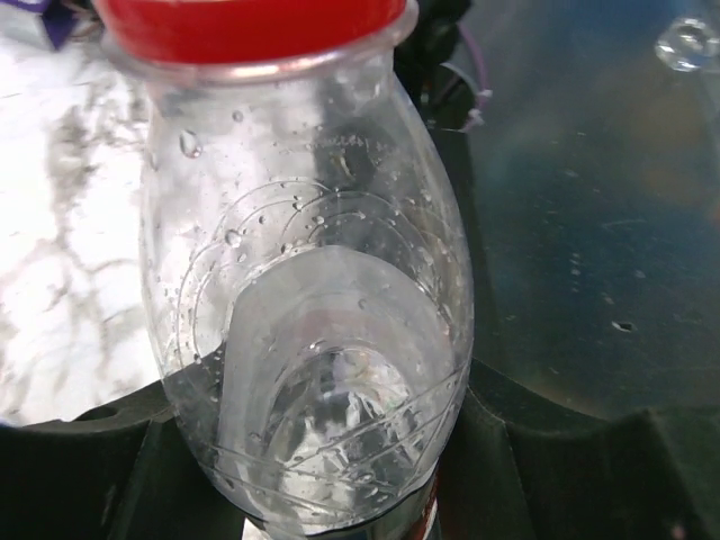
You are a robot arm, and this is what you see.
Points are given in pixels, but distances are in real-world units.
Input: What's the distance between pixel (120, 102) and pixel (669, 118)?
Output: Approximately 63.1 cm.
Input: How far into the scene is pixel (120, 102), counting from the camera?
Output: 39.2 cm or so.
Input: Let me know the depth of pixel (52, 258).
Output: 33.1 cm, roughly.
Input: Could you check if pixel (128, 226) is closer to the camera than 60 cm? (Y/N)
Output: Y.
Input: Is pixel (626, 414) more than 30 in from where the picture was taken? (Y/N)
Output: N.
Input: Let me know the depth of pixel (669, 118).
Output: Looks like 55.4 cm.
